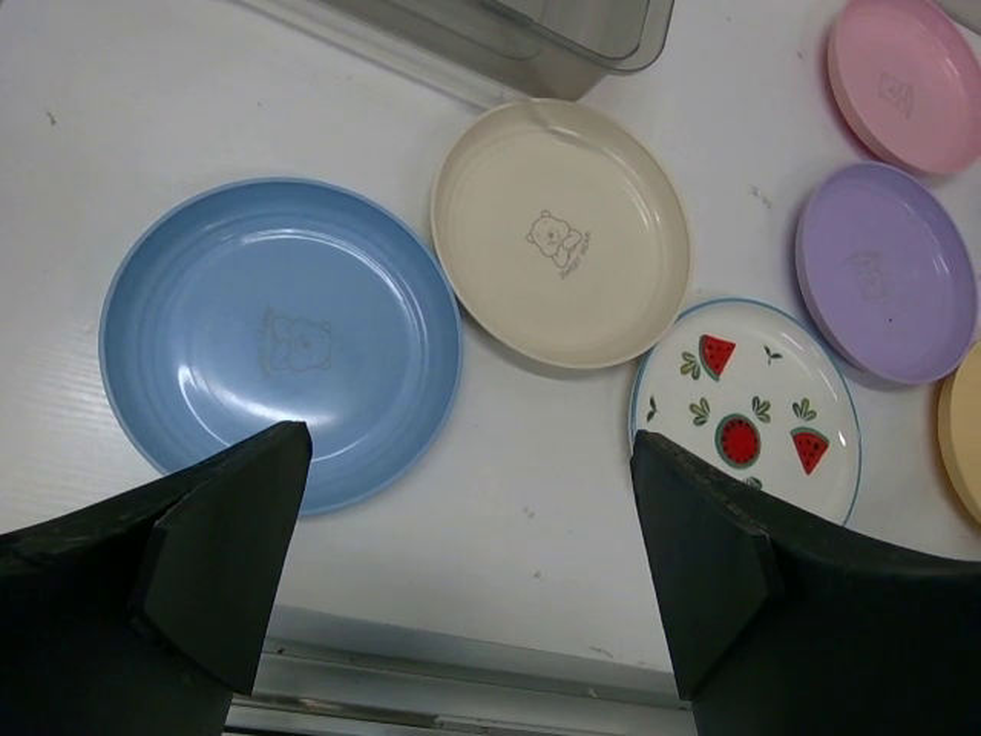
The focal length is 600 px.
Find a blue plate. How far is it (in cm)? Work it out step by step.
Location: (278, 299)
Opposite edges: (111, 288), (455, 390)
Size in the image = √((455 - 111)² + (390 - 288)²) = 359 px
Actual size ≈ 20.0 cm
Distance from the camera = focal length × actual size / size in the image = 600 × 20.0 / 359 = 33.4 cm
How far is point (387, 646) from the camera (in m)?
0.36
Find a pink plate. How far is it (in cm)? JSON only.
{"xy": [905, 69], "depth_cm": 59.6}
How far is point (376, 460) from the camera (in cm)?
35.7
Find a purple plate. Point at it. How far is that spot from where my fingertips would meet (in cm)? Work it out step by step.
Where the fingertips would meet: pixel (465, 441), depth ≈ 14.9 cm
Purple plate: pixel (883, 261), depth ≈ 53.8 cm
Ahead = object depth - fingertip depth = 53.8 - 14.9 = 38.9 cm
Right of the fingertips ≈ 36.1 cm
Down from the fingertips ≈ -11.8 cm
Total distance = √(ahead² + right² + down²) = √(38.9² + 36.1² + (-11.8)²) = 54.4 cm
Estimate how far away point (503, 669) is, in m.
0.37
